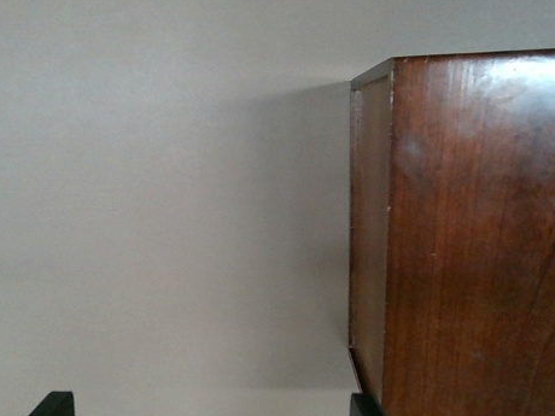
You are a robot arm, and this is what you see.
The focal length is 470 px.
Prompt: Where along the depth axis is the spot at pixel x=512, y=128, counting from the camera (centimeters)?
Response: 36.7 centimeters

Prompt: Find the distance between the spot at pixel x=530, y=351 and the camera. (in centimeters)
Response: 39.9 centimeters

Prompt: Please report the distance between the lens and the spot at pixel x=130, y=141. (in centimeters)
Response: 58.1 centimeters

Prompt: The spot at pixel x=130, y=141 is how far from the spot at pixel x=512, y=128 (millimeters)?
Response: 419 millimeters

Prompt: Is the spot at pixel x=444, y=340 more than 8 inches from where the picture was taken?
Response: yes

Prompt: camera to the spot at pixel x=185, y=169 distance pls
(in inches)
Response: 23.1 inches

